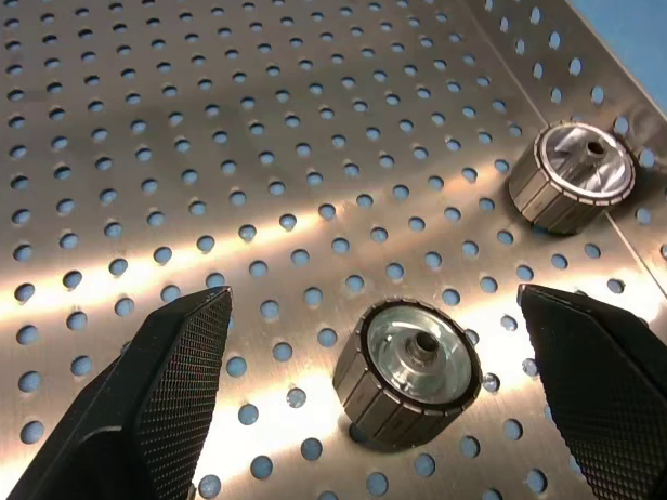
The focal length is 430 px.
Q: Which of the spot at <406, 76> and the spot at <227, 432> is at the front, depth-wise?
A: The spot at <227, 432> is closest.
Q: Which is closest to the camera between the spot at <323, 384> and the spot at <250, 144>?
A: The nearer one is the spot at <323, 384>.
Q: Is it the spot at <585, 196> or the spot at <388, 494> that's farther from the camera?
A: The spot at <585, 196> is farther.
